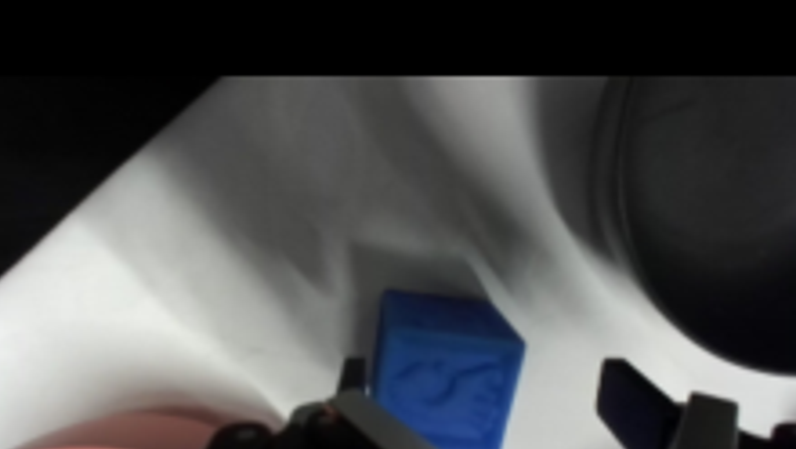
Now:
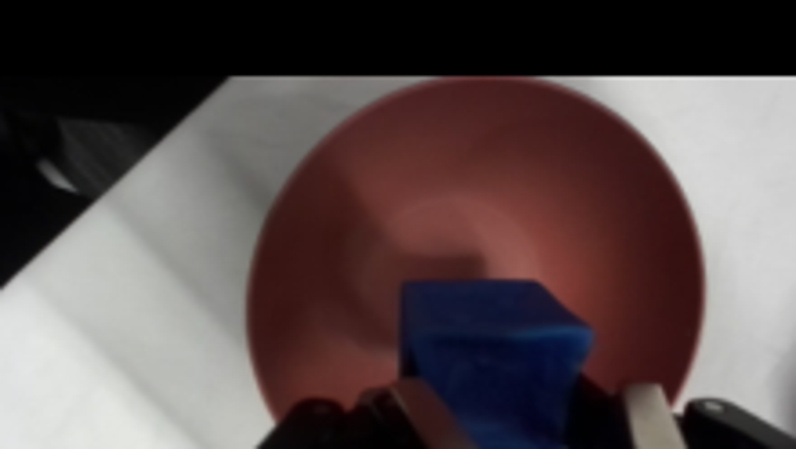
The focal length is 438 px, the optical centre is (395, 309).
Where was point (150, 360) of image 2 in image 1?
out of view
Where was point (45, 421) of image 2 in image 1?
out of view
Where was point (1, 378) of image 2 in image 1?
out of view
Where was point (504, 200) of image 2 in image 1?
out of view
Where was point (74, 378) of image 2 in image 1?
out of view
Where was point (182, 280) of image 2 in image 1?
out of view
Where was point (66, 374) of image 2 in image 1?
out of view
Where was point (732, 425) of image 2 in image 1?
on the gripper
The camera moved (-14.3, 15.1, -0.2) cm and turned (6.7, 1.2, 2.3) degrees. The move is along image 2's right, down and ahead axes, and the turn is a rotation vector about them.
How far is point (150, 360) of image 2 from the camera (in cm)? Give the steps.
Match in image 1: out of view, so can't triangulate
Depth ≈ 21.7 cm
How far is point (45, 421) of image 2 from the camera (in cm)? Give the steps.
Match in image 1: out of view, so can't triangulate
Depth ≈ 21.9 cm
